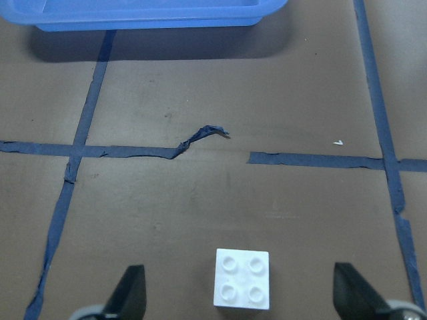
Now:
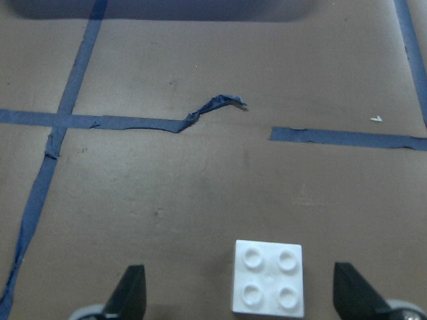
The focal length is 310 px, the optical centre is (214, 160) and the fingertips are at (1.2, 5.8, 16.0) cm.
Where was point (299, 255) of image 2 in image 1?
[266, 260]
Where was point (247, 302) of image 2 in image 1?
[224, 298]
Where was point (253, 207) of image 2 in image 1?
[233, 220]
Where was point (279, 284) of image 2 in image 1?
[249, 283]
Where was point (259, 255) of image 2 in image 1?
[234, 261]
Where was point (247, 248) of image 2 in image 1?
[225, 255]
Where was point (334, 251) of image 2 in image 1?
[298, 256]
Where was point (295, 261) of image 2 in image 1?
[263, 265]
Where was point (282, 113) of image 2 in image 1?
[259, 140]
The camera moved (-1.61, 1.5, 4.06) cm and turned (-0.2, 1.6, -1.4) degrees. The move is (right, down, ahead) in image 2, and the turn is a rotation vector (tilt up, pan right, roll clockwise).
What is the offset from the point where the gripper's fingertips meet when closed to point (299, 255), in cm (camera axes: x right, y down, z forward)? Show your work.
Match in image 1: (266, 260)
Lens distortion: small
Corrected for the turn = (266, 260) rotated by (0.2, -1.6, 1.4) degrees = (255, 260)
Disparity in x = 255 - 299 = -44 px
Pixels from centre = 255 - 214 = 41 px
Depth = (focal length * move right - pixels from centre * move ahead) / disparity = (310 * (-1.61) - 41 * 4.06) / (-44) = (-499.1 - 166.46) / (-44) = -665.56 / (-44) = 15.1 cm
Right of the camera = (x - centre x) * depth / focal length = (299 - 214) * 15.1 / 310 = 4.1 cm
Down from the camera = (y - centre y) * depth / focal length = (255 - 160) * 15.1 / 310 = 4.6 cm
From the fingertips = (right, down, depth) - fingertips = (4.1, 4.6, 15.1) - (1.2, 5.8, 16.0) = (2.9, -1.2, -0.9) cm
Would the fingertips close on that exact spot? maybe
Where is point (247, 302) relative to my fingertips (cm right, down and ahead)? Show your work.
Match in image 1: (224, 298)
Lens distortion: small
Corrected for the turn = (224, 298) rotated by (0.2, -1.6, 1.4) degrees = (212, 297)
Disparity in x = 212 - 247 = -35 px
Pixels from centre = 212 - 214 = -2 px
Depth = (focal length * move right - pixels from centre * move ahead) / disparity = (310 * (-1.61) - (-2) * 4.06) / (-35) = (-499.1 - (-8.12)) / (-35) = -490.98 / (-35) = 14.0 cm
Right of the camera = (x - centre x) * depth / focal length = (247 - 214) * 14.0 / 310 = 1.5 cm
Down from the camera = (y - centre y) * depth / focal length = (302 - 160) * 14.0 / 310 = 6.4 cm
From the fingertips = (right, down, depth) - fingertips = (1.5, 6.4, 14.0) - (1.2, 5.8, 16.0) = (0.3, 0.6, -2.0) cm
Would the fingertips close on that exact spot? yes
